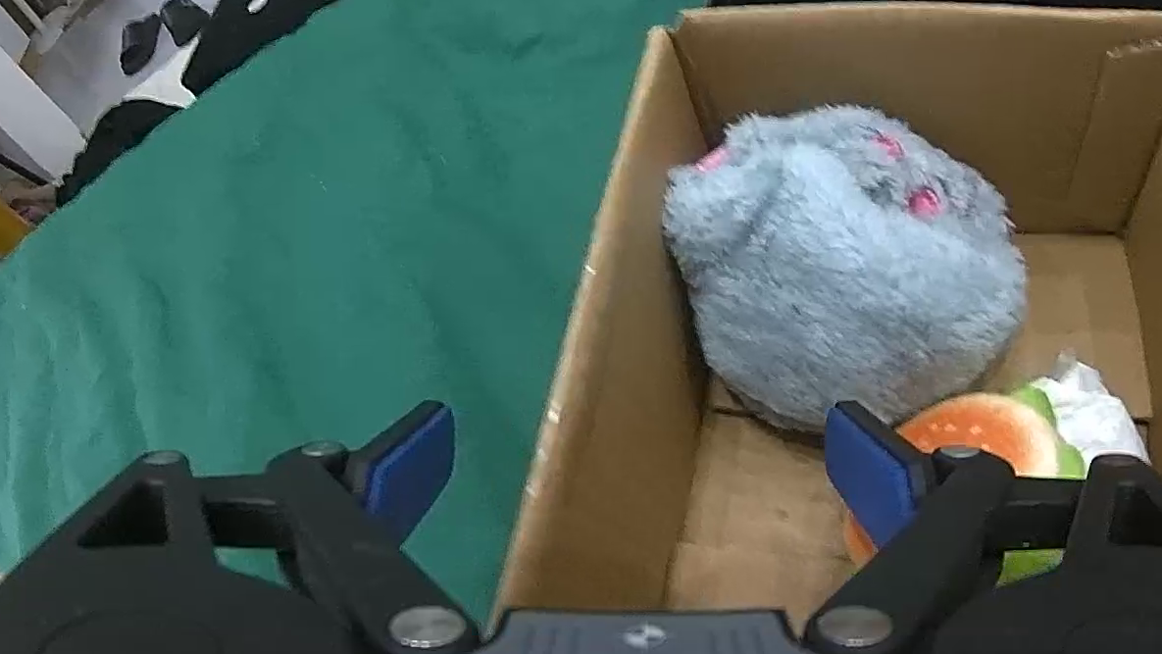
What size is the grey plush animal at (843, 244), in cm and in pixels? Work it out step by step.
True size ≈ 7.9 cm
Endpoints: (800, 114), (901, 419)
Size in the image = √((901 − 800)² + (419 − 114)²) = 321 px
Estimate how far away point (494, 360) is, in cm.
26.3
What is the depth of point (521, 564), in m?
0.12
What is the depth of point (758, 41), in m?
0.18
